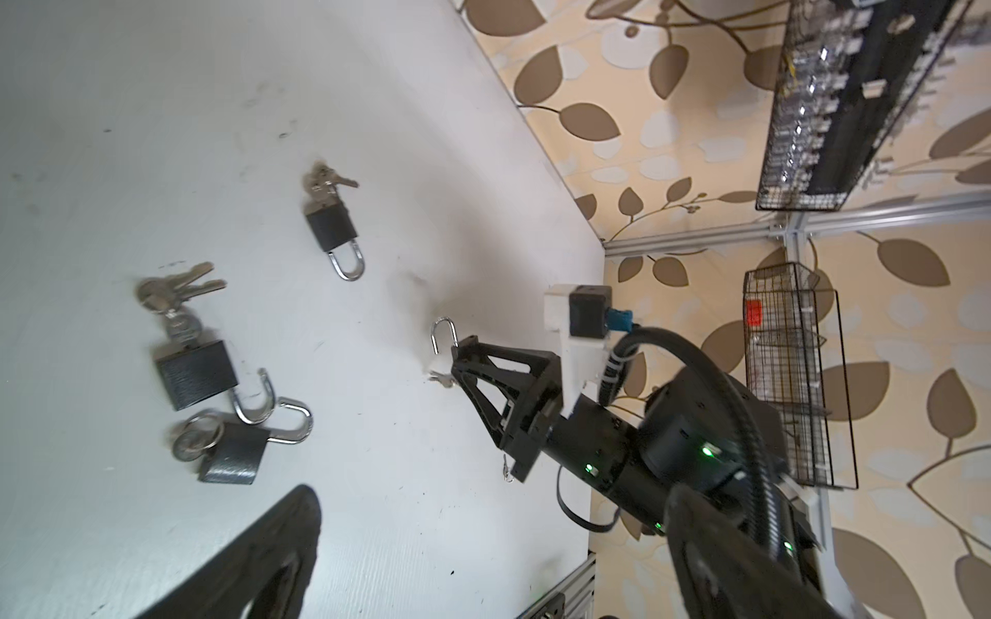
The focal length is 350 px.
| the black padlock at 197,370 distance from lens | 7.8 in. |
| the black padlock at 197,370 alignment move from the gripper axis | Left 6.7 in / down 1.2 in. |
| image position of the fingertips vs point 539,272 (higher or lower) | Lower. |
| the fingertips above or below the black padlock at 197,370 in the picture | Below. |
